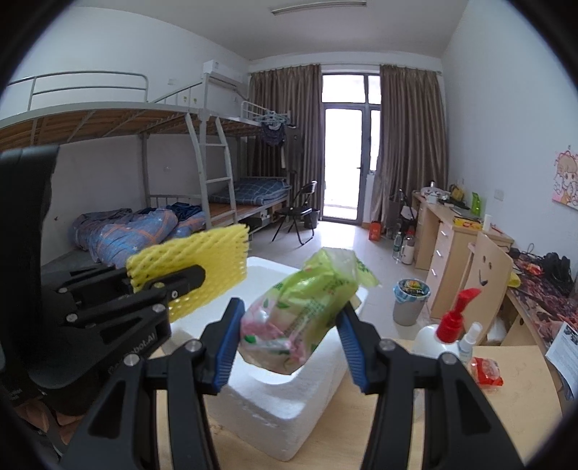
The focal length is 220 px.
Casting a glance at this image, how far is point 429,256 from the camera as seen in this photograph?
203.4 centimetres

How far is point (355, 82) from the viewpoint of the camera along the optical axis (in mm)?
2755

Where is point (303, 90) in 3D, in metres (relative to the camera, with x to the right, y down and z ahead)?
(0.226, -2.530, 2.949)

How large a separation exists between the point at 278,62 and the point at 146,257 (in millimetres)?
4275

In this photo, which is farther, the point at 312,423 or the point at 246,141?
the point at 246,141

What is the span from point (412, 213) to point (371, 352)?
9.241 feet

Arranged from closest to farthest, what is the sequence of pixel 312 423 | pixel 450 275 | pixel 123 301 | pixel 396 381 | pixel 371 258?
pixel 396 381, pixel 123 301, pixel 312 423, pixel 450 275, pixel 371 258

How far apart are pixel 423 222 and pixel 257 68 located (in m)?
3.739

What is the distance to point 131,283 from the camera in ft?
0.404

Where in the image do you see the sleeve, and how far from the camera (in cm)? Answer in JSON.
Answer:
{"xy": [195, 264], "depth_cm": 15.2}

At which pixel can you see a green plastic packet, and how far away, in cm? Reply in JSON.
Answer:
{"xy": [307, 307], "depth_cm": 9.4}

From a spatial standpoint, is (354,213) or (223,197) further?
(354,213)

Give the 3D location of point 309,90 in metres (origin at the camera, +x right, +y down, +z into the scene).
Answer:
(0.317, -2.510, 2.911)

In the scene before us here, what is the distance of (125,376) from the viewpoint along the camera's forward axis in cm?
5.1

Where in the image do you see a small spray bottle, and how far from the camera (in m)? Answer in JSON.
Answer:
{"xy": [468, 340], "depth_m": 0.205}

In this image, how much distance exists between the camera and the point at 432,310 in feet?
4.477

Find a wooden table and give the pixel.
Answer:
(506,416)

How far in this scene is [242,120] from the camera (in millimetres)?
2035

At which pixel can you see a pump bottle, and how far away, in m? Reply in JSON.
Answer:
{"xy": [444, 333], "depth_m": 0.168}

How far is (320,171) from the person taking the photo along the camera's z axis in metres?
3.375

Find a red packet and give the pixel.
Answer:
(486, 369)

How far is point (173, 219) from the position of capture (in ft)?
4.723

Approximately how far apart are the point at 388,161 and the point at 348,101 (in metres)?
1.198
